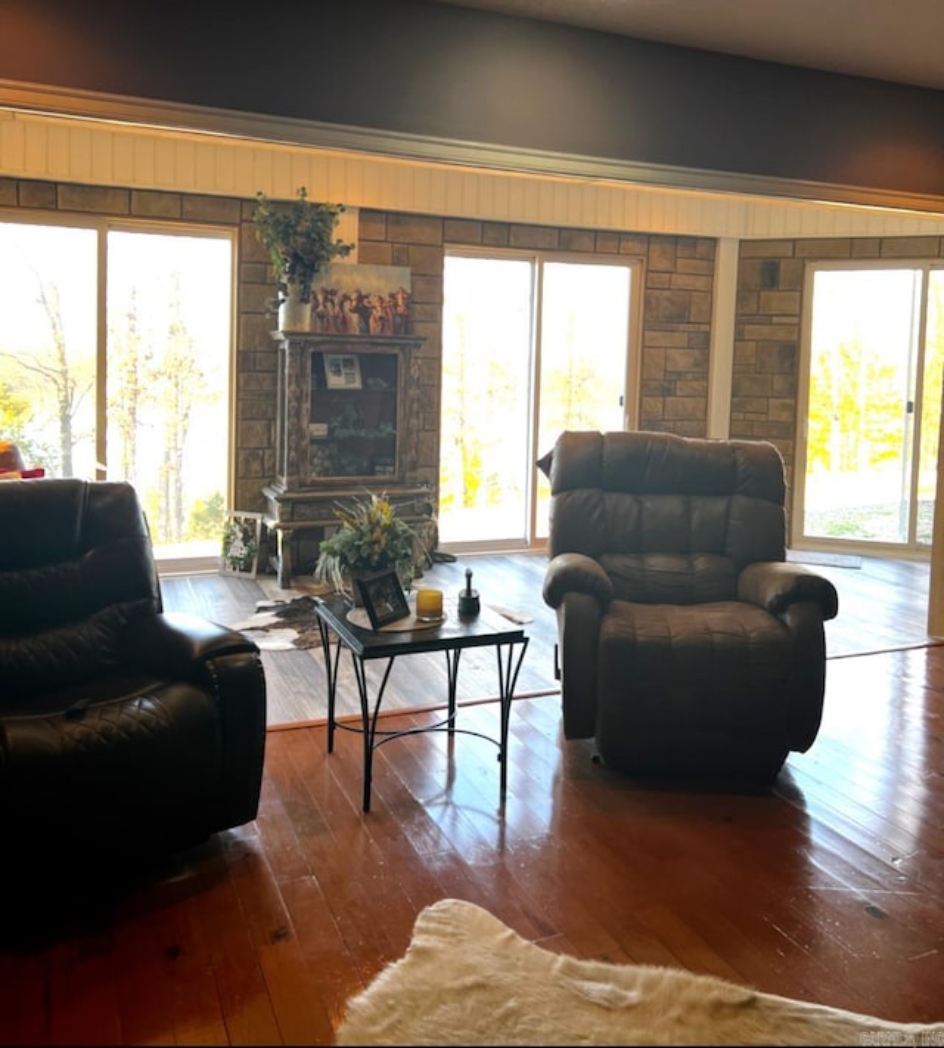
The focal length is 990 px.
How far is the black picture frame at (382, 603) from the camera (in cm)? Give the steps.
Edge pixels: (373, 573), (391, 624)
Real size: about 16.8 cm
Size in the image = sqrt((391 - 373)^2 + (624 - 573)^2) = 54 px
Distance = focal length * real size / size in the image = 990 * 16.8 / 54 = 308.0 cm
